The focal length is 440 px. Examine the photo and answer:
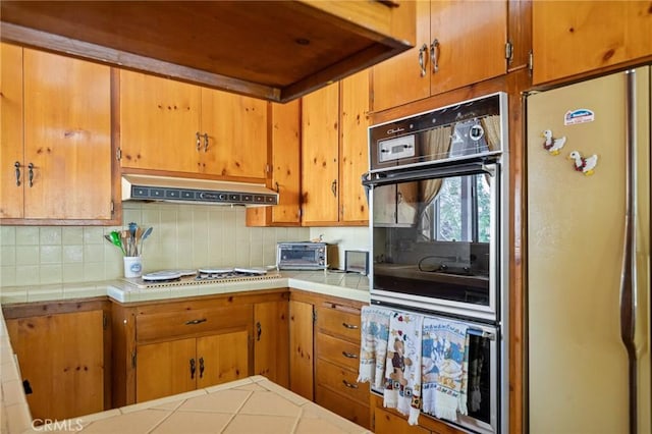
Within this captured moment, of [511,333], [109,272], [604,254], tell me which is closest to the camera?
[604,254]

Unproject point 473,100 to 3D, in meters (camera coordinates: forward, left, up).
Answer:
(1.70, -0.57, 0.45)

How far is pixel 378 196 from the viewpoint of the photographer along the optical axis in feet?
6.91

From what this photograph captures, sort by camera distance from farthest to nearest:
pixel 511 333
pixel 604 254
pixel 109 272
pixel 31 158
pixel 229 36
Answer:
pixel 109 272 > pixel 31 158 > pixel 511 333 > pixel 604 254 > pixel 229 36

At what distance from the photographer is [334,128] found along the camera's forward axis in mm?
2887

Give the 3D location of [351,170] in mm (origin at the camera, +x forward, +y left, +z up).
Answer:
(2730, -163, 290)

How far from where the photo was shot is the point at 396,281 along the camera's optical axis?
6.60 feet

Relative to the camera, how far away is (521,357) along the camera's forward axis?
1543 millimetres

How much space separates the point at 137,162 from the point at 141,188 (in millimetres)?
246

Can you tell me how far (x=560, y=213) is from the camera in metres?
1.42

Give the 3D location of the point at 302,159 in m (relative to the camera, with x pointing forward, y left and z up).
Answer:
(3.22, 0.18, 0.42)

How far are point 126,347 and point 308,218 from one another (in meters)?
1.42

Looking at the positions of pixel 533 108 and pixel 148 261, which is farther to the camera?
pixel 148 261

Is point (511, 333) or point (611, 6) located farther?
point (511, 333)

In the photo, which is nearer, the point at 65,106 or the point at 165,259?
the point at 65,106

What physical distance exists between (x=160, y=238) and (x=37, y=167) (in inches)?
33.7

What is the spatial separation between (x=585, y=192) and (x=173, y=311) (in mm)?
2039

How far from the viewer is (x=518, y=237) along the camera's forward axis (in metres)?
1.55

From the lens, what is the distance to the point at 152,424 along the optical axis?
70 cm

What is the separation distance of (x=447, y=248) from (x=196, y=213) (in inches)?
74.8

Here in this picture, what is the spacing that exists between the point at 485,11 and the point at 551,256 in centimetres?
95

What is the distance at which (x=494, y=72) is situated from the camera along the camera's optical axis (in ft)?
5.38

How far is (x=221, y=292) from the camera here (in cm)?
255
